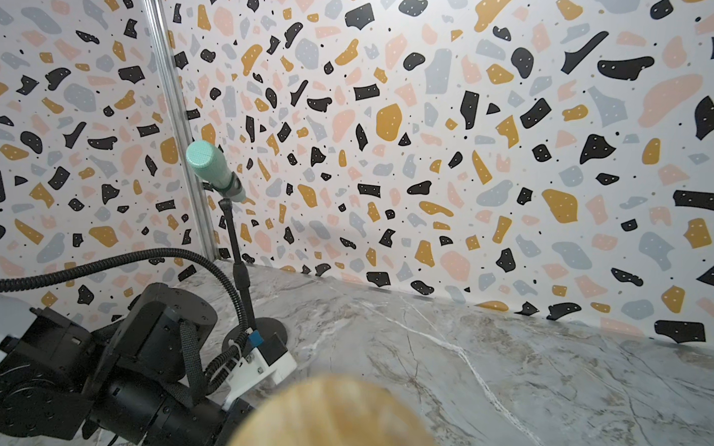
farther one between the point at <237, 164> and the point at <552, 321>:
point at <237, 164>
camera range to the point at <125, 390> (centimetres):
28.8
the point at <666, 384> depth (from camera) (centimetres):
46.9
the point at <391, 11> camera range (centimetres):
59.1
